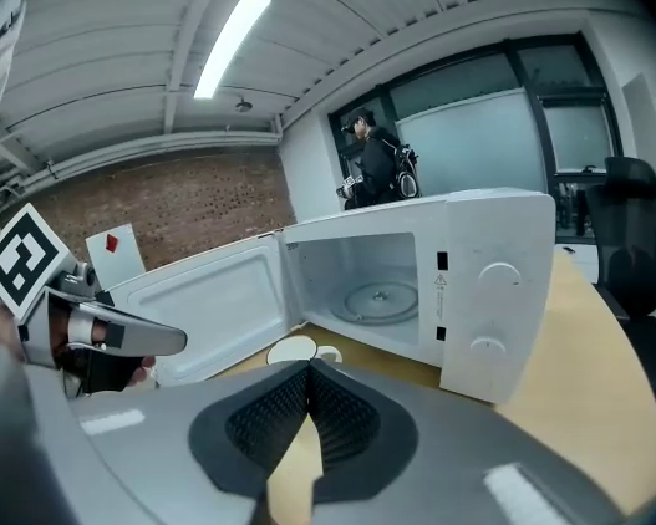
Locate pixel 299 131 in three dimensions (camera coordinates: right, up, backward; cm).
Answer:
(-44.5, 222.1, -281.2)

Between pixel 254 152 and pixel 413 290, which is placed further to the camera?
pixel 254 152

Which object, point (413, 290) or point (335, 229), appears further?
point (413, 290)

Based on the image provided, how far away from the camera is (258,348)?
1.245 feet

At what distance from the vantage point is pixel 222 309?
33.6 cm

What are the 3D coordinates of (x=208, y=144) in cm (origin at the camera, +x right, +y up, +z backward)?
(-177.8, 183.3, -230.2)

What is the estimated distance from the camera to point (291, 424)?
3.16 inches

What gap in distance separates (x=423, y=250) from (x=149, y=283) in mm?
420

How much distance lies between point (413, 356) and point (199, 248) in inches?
117.55

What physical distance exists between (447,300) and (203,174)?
10.804 ft

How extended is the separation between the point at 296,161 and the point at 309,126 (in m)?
0.642

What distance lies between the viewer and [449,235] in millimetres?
162

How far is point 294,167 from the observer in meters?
3.189

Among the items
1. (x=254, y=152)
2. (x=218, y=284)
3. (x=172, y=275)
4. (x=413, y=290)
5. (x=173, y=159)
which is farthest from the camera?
(x=254, y=152)

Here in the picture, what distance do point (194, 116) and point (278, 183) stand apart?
179.8 centimetres

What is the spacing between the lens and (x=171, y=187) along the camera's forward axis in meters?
2.082

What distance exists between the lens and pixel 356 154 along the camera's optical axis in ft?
8.700

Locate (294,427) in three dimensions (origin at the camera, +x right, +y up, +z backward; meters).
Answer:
(-0.017, -0.091, -0.082)

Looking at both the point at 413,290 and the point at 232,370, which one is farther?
the point at 413,290

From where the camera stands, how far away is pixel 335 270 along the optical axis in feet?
1.804

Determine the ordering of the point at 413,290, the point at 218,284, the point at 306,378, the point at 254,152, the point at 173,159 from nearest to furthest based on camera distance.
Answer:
the point at 306,378 → the point at 218,284 → the point at 413,290 → the point at 173,159 → the point at 254,152

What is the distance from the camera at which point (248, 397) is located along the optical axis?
0.061m

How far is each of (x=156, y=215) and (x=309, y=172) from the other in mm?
2445
